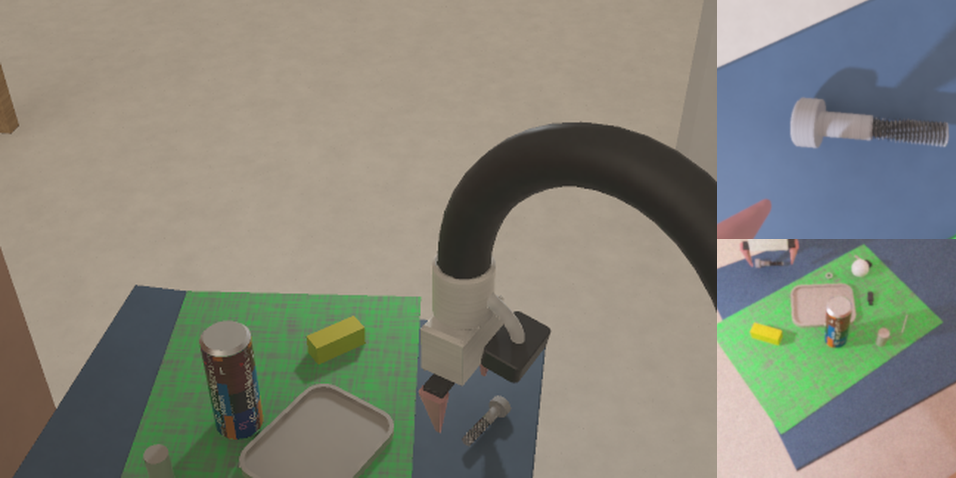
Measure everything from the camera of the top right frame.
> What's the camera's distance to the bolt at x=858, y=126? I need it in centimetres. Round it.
12 centimetres
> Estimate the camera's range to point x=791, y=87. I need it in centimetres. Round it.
14 centimetres
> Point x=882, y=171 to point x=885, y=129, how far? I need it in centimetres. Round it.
3 centimetres
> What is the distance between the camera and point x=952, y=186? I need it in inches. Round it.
5 inches
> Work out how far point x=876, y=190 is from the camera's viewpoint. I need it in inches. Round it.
6 inches
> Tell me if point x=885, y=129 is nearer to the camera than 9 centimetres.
No
